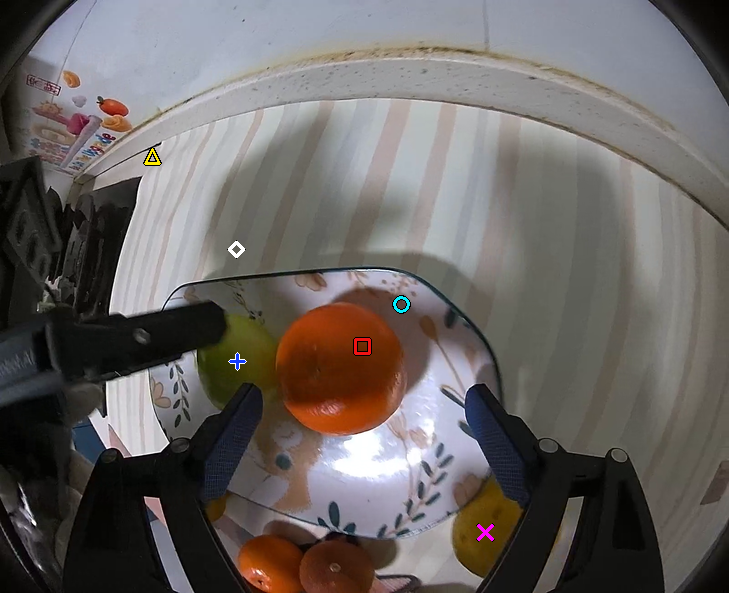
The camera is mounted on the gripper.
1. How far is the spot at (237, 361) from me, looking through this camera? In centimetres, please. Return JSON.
{"result_cm": 14}
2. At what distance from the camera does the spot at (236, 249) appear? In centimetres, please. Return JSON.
{"result_cm": 21}
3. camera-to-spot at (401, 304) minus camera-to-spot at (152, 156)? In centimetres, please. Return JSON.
{"result_cm": -15}
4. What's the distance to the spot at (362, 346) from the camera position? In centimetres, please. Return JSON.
{"result_cm": 11}
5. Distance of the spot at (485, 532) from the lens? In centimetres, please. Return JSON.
{"result_cm": 9}
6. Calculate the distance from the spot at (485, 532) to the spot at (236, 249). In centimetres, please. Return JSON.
{"result_cm": 25}
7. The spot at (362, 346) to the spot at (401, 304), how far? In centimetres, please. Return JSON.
{"result_cm": 4}
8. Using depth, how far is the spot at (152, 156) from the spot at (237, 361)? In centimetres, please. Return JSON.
{"result_cm": 40}
